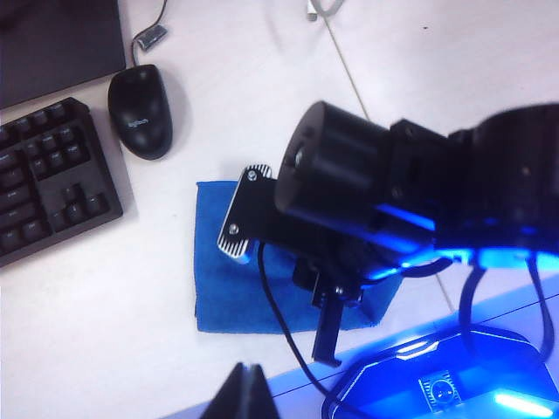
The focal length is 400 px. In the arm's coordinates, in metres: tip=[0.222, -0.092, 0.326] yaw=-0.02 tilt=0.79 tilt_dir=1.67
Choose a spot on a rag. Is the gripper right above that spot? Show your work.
Rag: pixel (227, 289)
Where the gripper would land: (311, 335)
Gap right in the picture: about -0.081 m
Gap up in the picture: about 0.041 m
Picture right, in the arm's axes = (cos(yaw), sin(yaw)) = (cos(-0.02), sin(-0.02)) = (1.000, -0.020)
Picture up, in the arm's axes = (-sin(yaw), cos(yaw)) = (0.020, 1.000)
Move = gap right * picture right + gap up * picture up = -0.081 * (1.000, -0.020) + 0.041 * (0.020, 1.000) = (-0.080, 0.043) m
New position = tip + move = (0.222, -0.092) + (-0.080, 0.043) = (0.142, -0.049) m
Length of the move = sqrt((-0.080)^2 + 0.043^2) = 0.091 m
Lined up (within 0.02 m)? 0.091 >= 0.02, so no
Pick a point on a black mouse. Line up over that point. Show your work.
Black mouse: pixel (141, 108)
Where the gripper would land: (311, 335)
Gap right in the picture: about -0.175 m
Gap up in the picture: about 0.222 m
Picture right, in the arm's axes = (cos(yaw), sin(yaw)) = (cos(-0.02), sin(-0.02)) = (1.000, -0.020)
Picture up, in the arm's axes = (-sin(yaw), cos(yaw)) = (0.020, 1.000)
Move = gap right * picture right + gap up * picture up = -0.175 * (1.000, -0.020) + 0.222 * (0.020, 1.000) = (-0.171, 0.226) m
New position = tip + move = (0.222, -0.092) + (-0.171, 0.226) = (0.051, 0.134) m
Length of the move = sqrt((-0.171)^2 + 0.226^2) = 0.283 m
Lined up before moving (within 0.02 m)? 0.283 >= 0.02, so no
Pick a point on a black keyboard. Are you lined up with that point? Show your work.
Black keyboard: pixel (43, 174)
Where the gripper would land: (311, 335)
Gap right in the picture: about -0.271 m
Gap up in the picture: about 0.151 m
Picture right, in the arm's axes = (cos(yaw), sin(yaw)) = (cos(-0.02), sin(-0.02)) = (1.000, -0.020)
Picture up, in the arm's axes = (-sin(yaw), cos(yaw)) = (0.020, 1.000)
Move = gap right * picture right + gap up * picture up = -0.271 * (1.000, -0.020) + 0.151 * (0.020, 1.000) = (-0.268, 0.156) m
New position = tip + move = (0.222, -0.092) + (-0.268, 0.156) = (-0.046, 0.064) m
Length of the move = sqrt((-0.268)^2 + 0.156^2) = 0.310 m
Lined up (within 0.02 m)? 0.310 >= 0.02, so no
